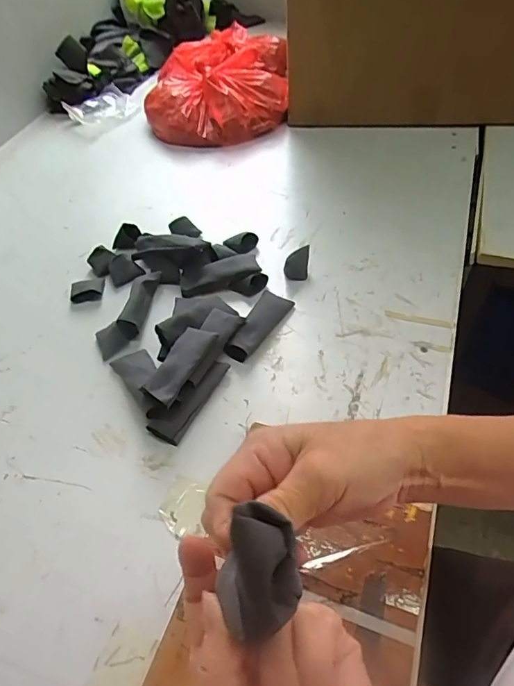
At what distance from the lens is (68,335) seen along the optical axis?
57.5 centimetres

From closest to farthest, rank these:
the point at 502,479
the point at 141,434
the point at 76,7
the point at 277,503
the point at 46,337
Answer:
the point at 277,503, the point at 502,479, the point at 141,434, the point at 46,337, the point at 76,7

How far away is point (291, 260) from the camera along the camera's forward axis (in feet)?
1.989

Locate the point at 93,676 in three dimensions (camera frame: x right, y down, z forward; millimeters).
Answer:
(-124, 254, 349)

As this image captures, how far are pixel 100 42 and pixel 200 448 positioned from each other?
3.377 ft

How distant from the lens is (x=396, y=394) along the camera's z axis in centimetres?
49.6

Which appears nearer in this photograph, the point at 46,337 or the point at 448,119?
the point at 46,337

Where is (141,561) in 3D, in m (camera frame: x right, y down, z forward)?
(-0.100, 0.189, 0.399)

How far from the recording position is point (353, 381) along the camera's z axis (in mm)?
510

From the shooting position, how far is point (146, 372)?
1.640 ft

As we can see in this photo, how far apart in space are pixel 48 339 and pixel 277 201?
0.406 m

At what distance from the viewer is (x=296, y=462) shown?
8.97 inches

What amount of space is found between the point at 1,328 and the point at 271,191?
447 millimetres

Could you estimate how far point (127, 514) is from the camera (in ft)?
1.403

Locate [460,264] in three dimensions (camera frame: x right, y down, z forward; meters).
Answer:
(0.267, -0.103, 0.615)

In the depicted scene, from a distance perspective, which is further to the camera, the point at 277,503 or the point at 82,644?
the point at 82,644

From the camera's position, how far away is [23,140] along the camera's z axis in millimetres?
910

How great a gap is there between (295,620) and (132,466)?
311 mm

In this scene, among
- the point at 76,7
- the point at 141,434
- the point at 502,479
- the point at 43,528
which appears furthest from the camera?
the point at 76,7

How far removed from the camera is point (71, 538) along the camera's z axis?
41.7 cm

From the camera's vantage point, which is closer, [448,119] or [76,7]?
[76,7]

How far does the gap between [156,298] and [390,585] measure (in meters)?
0.420

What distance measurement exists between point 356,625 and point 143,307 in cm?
40.8
